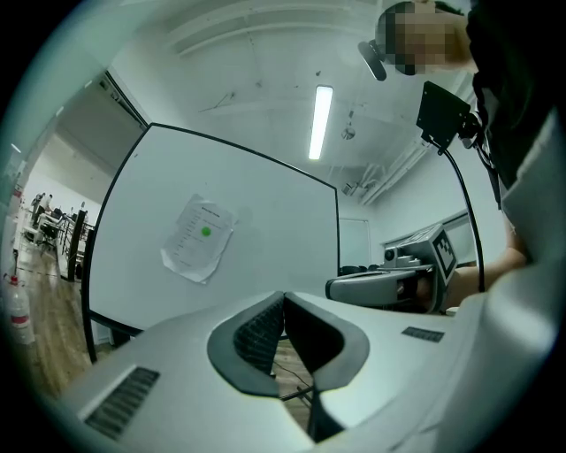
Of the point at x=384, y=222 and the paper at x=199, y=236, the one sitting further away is the point at x=384, y=222.
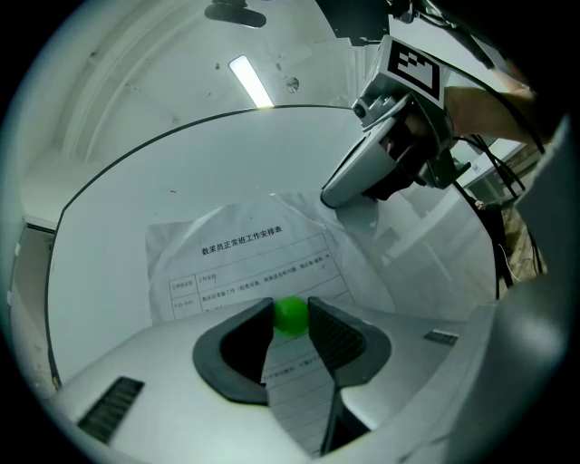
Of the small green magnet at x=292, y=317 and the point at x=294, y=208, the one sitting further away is the point at x=294, y=208.
